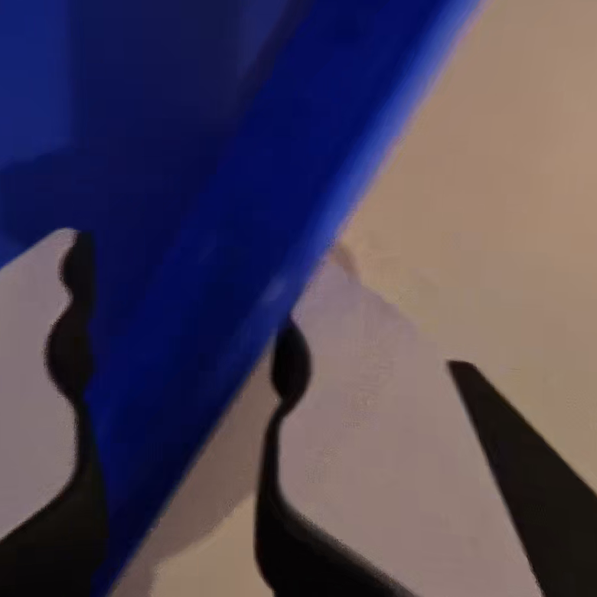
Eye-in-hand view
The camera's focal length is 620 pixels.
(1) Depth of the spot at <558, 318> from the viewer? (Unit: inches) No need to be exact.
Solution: 9 in
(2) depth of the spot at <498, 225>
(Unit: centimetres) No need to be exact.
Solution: 21 cm
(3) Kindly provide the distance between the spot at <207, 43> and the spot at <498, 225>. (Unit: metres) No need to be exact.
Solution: 0.11 m
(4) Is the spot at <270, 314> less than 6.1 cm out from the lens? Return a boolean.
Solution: false
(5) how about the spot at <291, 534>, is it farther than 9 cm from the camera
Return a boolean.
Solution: false
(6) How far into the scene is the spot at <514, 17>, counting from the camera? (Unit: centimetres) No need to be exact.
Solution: 19 cm
